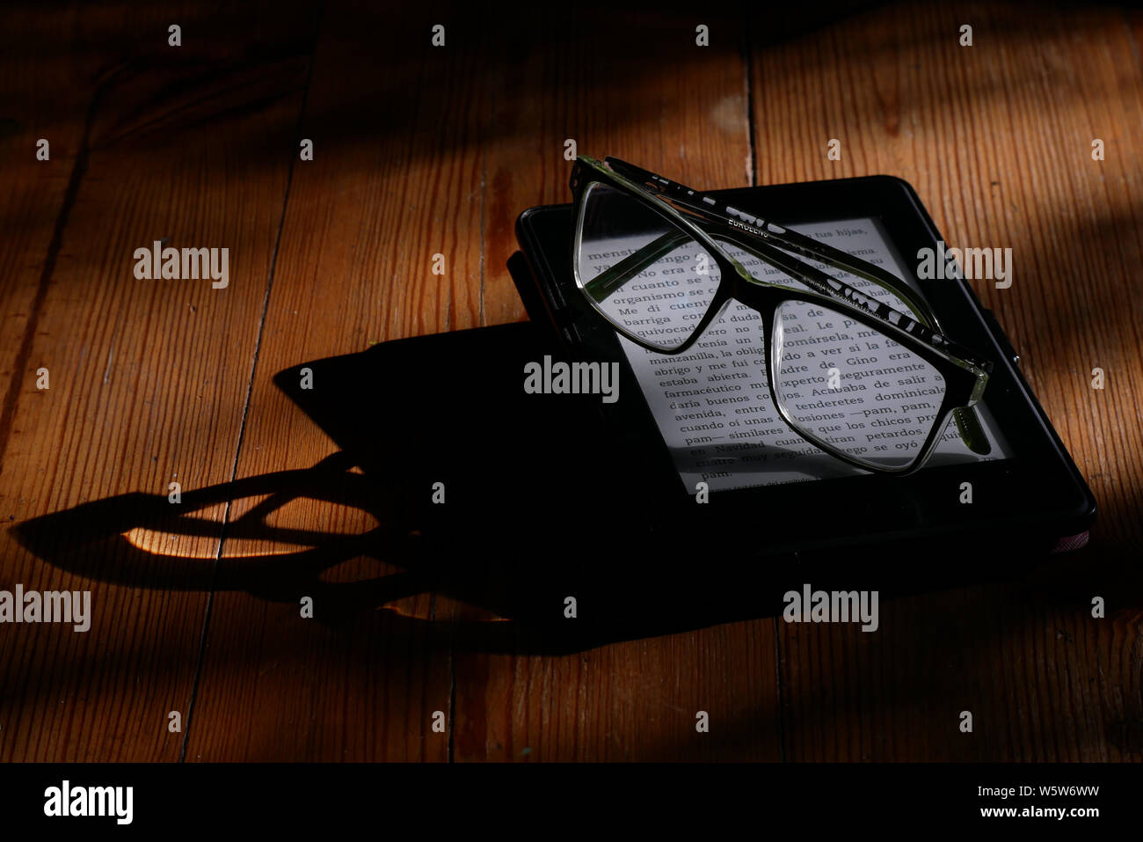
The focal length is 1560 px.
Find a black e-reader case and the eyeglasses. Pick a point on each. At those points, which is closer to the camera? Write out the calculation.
Black e-reader case: pixel (838, 506), depth ≈ 42.7 cm
Eyeglasses: pixel (804, 317), depth ≈ 47.3 cm
Depths: 42.7 < 47.3
Answer: black e-reader case
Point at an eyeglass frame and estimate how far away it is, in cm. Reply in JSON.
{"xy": [772, 293], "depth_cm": 44.8}
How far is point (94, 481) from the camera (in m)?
0.48
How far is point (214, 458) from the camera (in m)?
0.48
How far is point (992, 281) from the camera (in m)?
0.54
